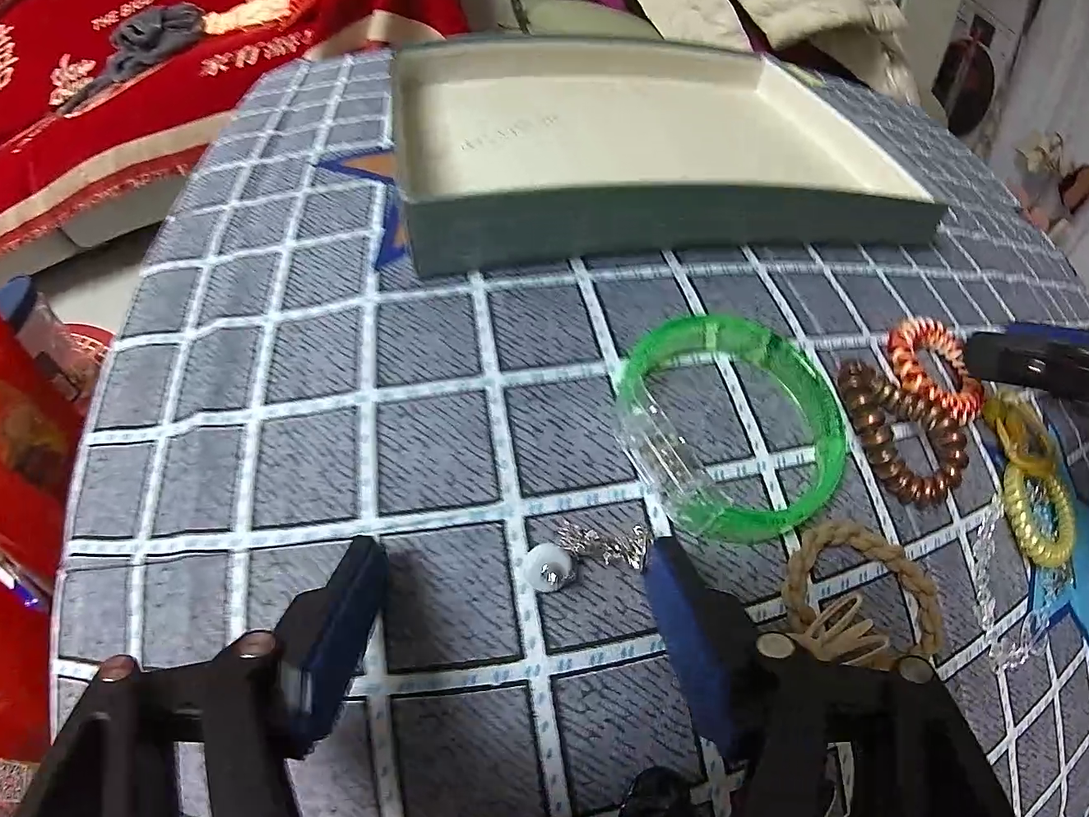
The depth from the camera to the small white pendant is 4.9 inches.
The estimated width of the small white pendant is 0.5 inches.
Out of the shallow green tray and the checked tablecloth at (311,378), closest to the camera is the checked tablecloth.
